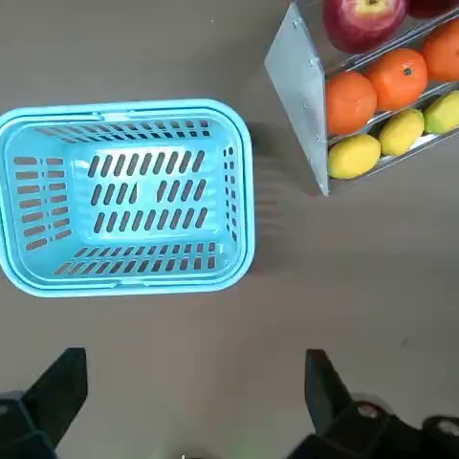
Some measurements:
**Question:** Tell me the end-effector-frame translation to the apple near (357, 24).
[A] right 14 cm, down 22 cm, forward 22 cm
[B] right 14 cm, up 22 cm, forward 22 cm
[C] left 14 cm, down 22 cm, forward 22 cm
[D] left 14 cm, up 22 cm, forward 22 cm
**Answer:** [B]

